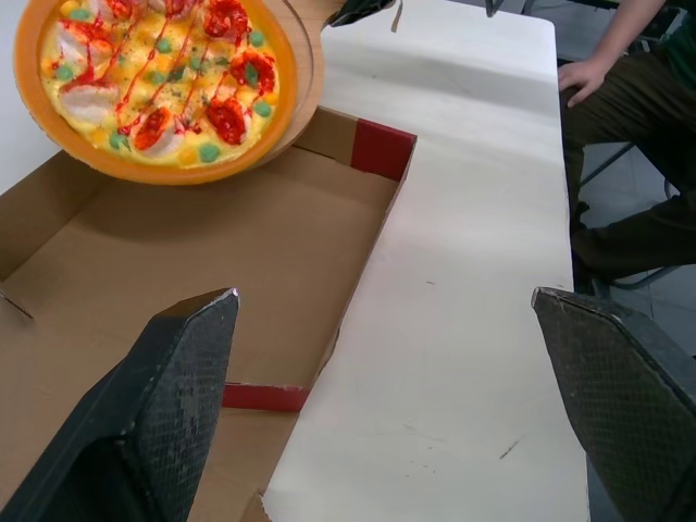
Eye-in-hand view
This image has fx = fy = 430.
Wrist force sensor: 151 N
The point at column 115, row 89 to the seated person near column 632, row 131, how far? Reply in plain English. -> ~113 centimeters
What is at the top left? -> A pizza
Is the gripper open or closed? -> Open
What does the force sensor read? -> 151 N
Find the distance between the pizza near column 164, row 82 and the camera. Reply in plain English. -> The camera is 27 centimeters from the pizza near column 164, row 82.
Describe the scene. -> A pizza with red and green toppings sits on a round wooden board at the top left, next to an open cardboard box on a white table. Two black gripper fingers reach in from the bottom corners. Part of a person in dark trousers is visible at the upper right.
